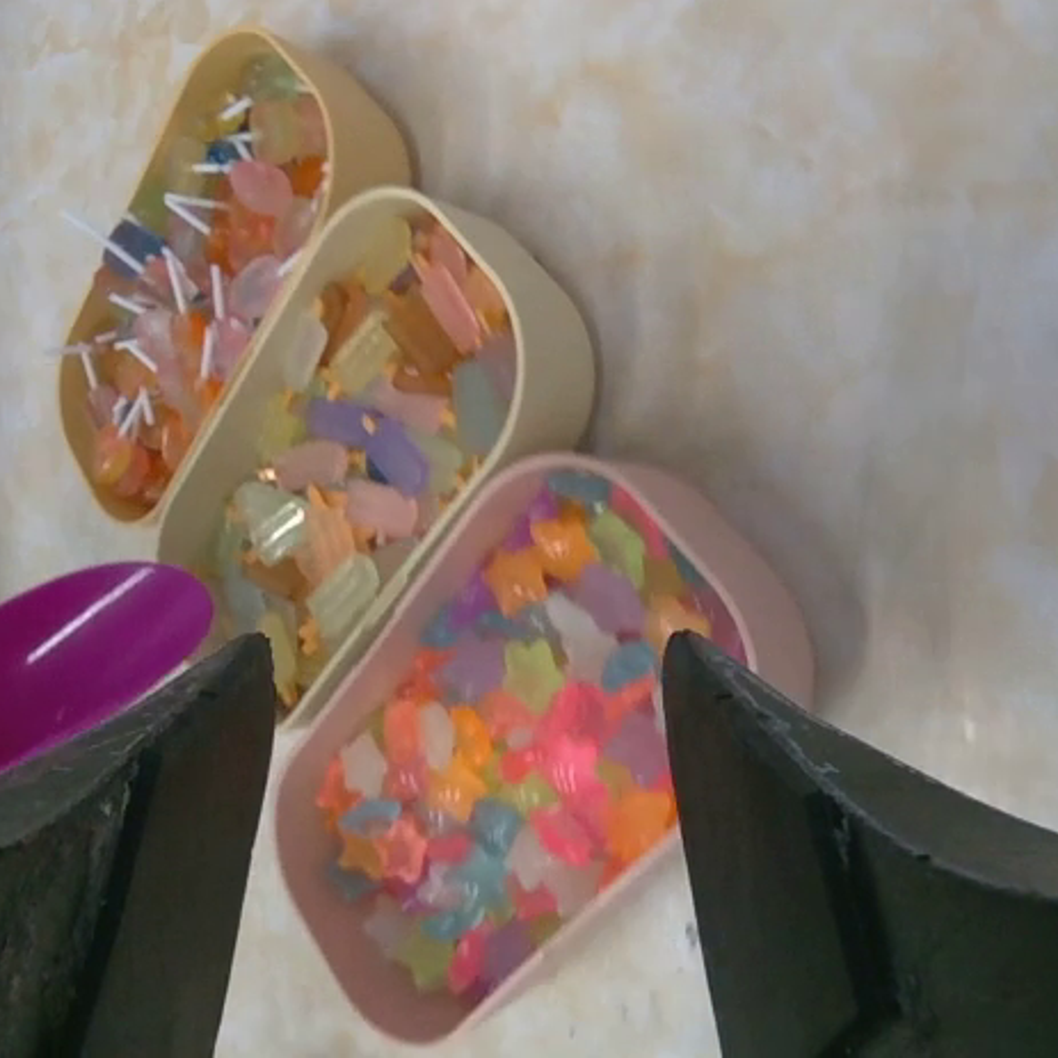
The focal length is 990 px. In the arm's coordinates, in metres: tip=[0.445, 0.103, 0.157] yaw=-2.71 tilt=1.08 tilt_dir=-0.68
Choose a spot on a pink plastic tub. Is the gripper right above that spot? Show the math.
Pink plastic tub: pixel (752, 613)
Going straight down, the gripper lands at: (777, 619)
Error right in the picture ≈ -0.001 m
Error up in the picture ≈ 0.002 m
Picture right, in the arm's axes = (cos(yaw), sin(yaw)) = (cos(-2.71), sin(-2.71)) = (-0.908, -0.418)
Picture up, in the arm's axes = (-sin(yaw), cos(yaw)) = (0.418, -0.908)
Move = error right × picture right + error up × picture up = -0.001 × (-0.908, -0.418) + 0.002 × (0.418, -0.908) = (0.002, -0.001) m
Target = tip + move = (0.445, 0.103) + (0.002, -0.001) = (0.447, 0.102) m
Length of the move = √(0.002² + (-0.001)²) = 0.002 m
Lined up (within 0.02 m)? 0.002 < 0.02, so yes
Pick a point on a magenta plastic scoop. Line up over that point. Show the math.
Magenta plastic scoop: pixel (33, 670)
Going straight down, the gripper lands at: (777, 619)
Error right in the picture ≈ -0.207 m
Error up in the picture ≈ -0.020 m
Picture right, in the arm's axes = (cos(yaw), sin(yaw)) = (cos(-2.71), sin(-2.71)) = (-0.908, -0.418)
Picture up, in the arm's axes = (-sin(yaw), cos(yaw)) = (0.418, -0.908)
Move = error right × picture right + error up × picture up = -0.207 × (-0.908, -0.418) + (-0.020) × (0.418, -0.908) = (0.180, 0.105) m
Target = tip + move = (0.445, 0.103) + (0.180, 0.105) = (0.625, 0.208) m
Length of the move = √(0.180² + 0.105²) = 0.208 m
Lined up already (within 0.02 m)? 0.208 ≥ 0.02, so no
